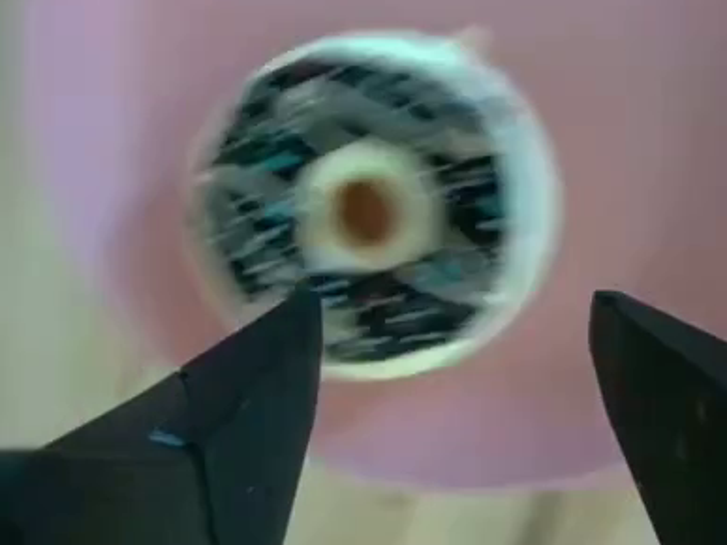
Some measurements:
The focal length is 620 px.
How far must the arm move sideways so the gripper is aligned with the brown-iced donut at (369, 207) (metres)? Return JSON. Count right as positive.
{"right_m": -0.022}
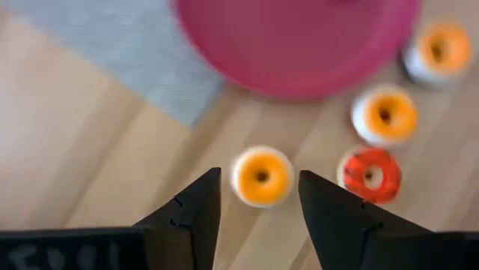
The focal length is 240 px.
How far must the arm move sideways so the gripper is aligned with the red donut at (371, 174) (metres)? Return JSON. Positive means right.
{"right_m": 0.115}
